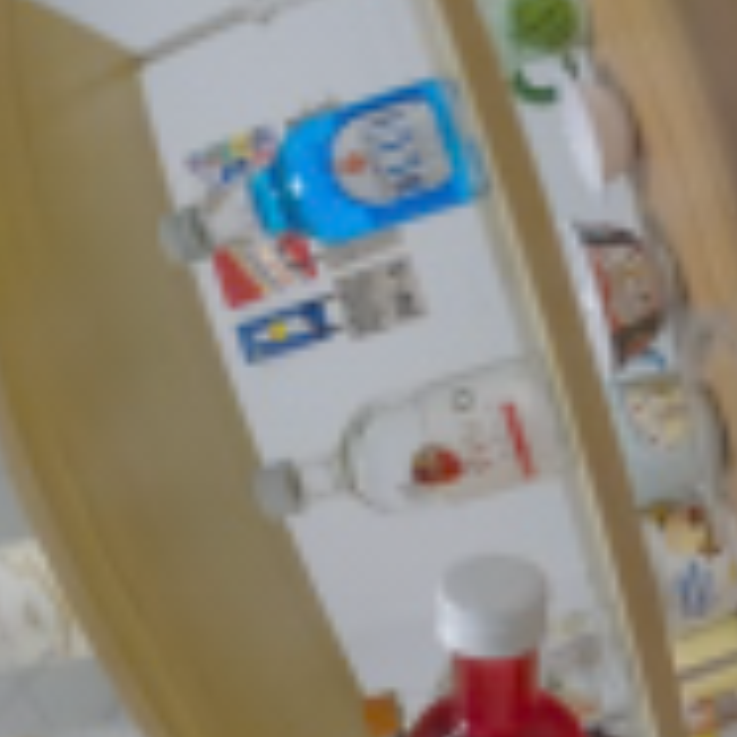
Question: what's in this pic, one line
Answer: A tilted, blurry shot of a few capped bottles around a wood-edged shelf with a white backing, with assorted small items off to the right.

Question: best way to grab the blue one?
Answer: Grip it around the blue body rather than the narrow neck, and keep it upright in case the cap is loose.

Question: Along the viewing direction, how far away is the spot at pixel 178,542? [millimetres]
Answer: Roughly 273 millimetres from the viewpoint.

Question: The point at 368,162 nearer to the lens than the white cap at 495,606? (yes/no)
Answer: No

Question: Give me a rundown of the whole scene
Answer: The view is tilted and blurry, showing a wood-edged shelf with a bright blue bottle and a clear bottle in front of a white backing with colourful stickers or labels. A red bottle with a white cap is close to the camera at the bottom. On the right, past the shelf edge, there are more small items, including something green, next to a wood-toned surface.

